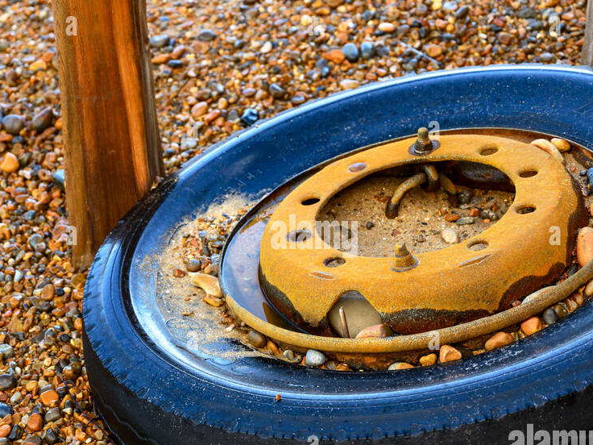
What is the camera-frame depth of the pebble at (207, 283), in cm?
316.4
